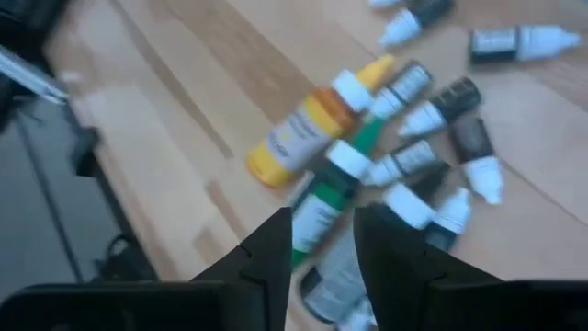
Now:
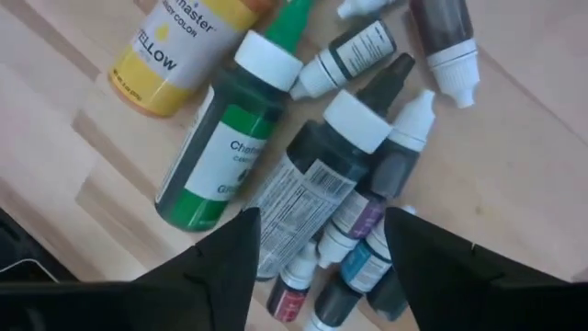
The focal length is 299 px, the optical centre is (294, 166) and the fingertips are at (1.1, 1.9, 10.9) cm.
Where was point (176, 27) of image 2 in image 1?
[294, 133]
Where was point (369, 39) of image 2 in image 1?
[418, 151]
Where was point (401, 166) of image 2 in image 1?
[443, 243]
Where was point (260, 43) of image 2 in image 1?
[344, 147]
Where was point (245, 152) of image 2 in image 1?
[326, 217]
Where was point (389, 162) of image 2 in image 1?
[433, 238]
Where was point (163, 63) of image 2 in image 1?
[282, 153]
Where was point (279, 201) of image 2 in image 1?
[347, 255]
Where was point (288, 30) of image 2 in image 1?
[364, 140]
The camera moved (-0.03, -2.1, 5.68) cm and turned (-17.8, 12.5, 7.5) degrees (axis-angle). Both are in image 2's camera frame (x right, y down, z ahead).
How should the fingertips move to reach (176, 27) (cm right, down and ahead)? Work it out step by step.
Match in image 1: (294, 133)
Lens distortion: small
Corrected for the turn = (294, 133) rotated by (17.8, -12.5, -7.5) degrees = (213, 35)
Disparity in x = 213 - 176 = 37 px
Pixels from centre = 213 - 294 = -81 px
Depth = (focal length × move right - pixels from centre × move ahead) / disparity = (299 × (-0.03) - (-81) × 5.68) / 37 = (-8.97 - (-460.08)) / 37 = 451.11 / 37 = 12.2 cm
Right of the camera = (x - centre x) × depth / focal length = (176 - 294) × 12.2 / 299 = -4.8 cm
Down from the camera = (y - centre y) × depth / focal length = (27 - 166) × 12.2 / 299 = -5.7 cm
Offset = (right, down, depth) - fingertips = (-4.8, -5.7, 12.2) - (1.1, 1.9, 10.9) = (-5.9, -7.6, 1.3) cm
Between the fingers? no
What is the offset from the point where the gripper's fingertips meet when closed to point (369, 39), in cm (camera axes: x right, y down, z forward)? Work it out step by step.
Match in image 1: (418, 151)
Lens distortion: small
Corrected for the turn = (418, 151) rotated by (17.8, -12.5, -7.5) degrees = (343, 45)
Disparity in x = 343 - 369 = -26 px
Pixels from centre = 343 - 294 = 49 px
Depth = (focal length × move right - pixels from centre × move ahead) / disparity = (299 × (-0.03) - 49 × 5.68) / (-26) = (-8.97 - 278.32) / (-26) = -287.29 / (-26) = 11.0 cm
Right of the camera = (x - centre x) × depth / focal length = (369 - 294) × 11.0 / 299 = 2.8 cm
Down from the camera = (y - centre y) × depth / focal length = (39 - 166) × 11.0 / 299 = -4.7 cm
Offset = (right, down, depth) - fingertips = (2.8, -4.7, 11.0) - (1.1, 1.9, 10.9) = (1.7, -6.6, 0.1) cm
Between the fingers? no
